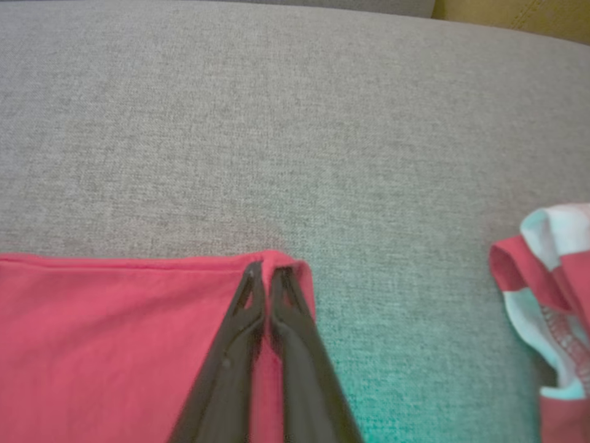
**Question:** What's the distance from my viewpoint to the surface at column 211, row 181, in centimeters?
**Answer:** about 11.6 centimeters

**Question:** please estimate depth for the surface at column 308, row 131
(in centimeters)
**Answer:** about 13.4 centimeters

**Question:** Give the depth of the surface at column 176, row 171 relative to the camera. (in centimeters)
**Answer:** about 11.6 centimeters

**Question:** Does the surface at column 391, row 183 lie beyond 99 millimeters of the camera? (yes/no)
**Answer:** yes

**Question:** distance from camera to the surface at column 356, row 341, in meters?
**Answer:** about 0.100 meters

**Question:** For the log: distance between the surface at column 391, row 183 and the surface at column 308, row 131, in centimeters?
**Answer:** about 4.1 centimeters

